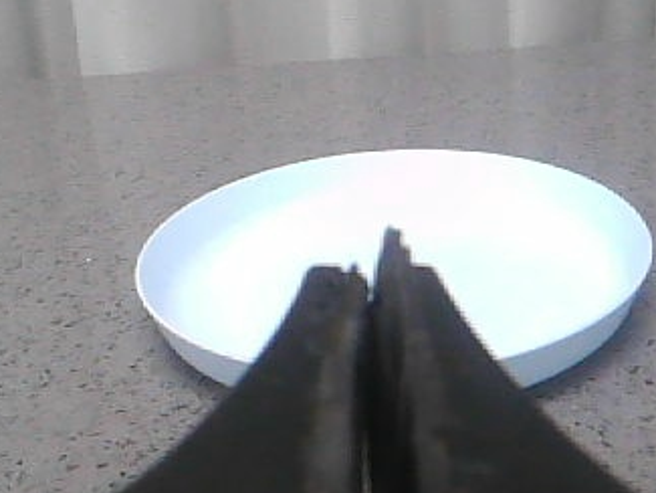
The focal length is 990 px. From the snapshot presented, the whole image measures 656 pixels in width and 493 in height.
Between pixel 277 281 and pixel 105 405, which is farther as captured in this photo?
pixel 277 281

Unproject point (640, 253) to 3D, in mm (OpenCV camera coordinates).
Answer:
(109, 3, 345)

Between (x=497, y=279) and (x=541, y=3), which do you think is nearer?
(x=497, y=279)

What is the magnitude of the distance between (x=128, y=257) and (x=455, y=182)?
146 mm

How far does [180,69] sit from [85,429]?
1.478 ft

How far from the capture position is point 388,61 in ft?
2.302

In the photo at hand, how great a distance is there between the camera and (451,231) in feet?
1.376

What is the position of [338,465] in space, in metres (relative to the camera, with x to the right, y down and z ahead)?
(0.001, 0.016, 0.078)

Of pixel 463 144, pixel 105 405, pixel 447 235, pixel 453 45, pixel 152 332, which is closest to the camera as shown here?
pixel 105 405

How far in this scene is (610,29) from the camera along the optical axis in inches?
28.06

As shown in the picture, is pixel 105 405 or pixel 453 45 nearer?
pixel 105 405

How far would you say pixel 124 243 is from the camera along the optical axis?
44.3cm

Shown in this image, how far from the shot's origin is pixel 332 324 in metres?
0.105

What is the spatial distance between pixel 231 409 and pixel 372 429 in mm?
28

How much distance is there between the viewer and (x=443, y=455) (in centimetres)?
7.9

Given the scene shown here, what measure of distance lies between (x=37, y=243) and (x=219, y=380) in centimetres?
16.3

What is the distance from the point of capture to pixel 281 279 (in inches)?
15.43

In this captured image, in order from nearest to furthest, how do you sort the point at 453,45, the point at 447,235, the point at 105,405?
1. the point at 105,405
2. the point at 447,235
3. the point at 453,45

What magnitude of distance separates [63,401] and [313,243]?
12.9 centimetres

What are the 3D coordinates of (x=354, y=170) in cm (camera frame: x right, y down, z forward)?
(1.2, -3.5, 45.5)

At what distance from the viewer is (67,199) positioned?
49.7cm

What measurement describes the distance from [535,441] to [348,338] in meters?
0.026

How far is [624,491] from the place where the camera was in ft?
0.245
